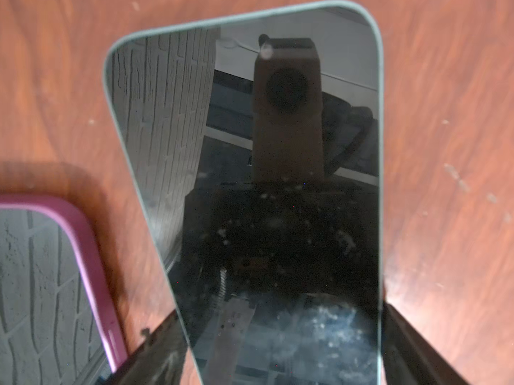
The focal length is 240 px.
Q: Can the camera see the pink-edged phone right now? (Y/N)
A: Y
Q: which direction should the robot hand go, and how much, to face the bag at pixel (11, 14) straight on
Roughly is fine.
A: Not in the image
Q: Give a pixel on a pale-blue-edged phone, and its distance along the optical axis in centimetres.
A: (244, 163), 7 centimeters
